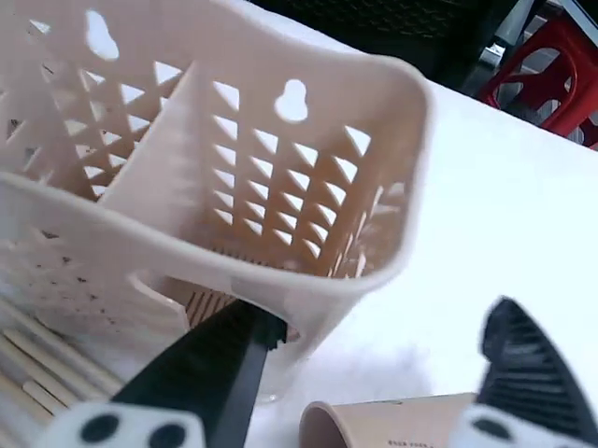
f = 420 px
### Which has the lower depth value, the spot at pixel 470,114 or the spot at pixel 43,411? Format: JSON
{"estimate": "spot at pixel 43,411"}

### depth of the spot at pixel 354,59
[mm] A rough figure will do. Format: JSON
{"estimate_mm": 152}

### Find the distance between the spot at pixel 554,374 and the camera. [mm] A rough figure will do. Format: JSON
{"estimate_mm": 88}

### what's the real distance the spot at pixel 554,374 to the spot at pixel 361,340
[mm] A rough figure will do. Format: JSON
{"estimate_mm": 169}

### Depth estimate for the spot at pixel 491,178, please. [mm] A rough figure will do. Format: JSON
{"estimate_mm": 341}

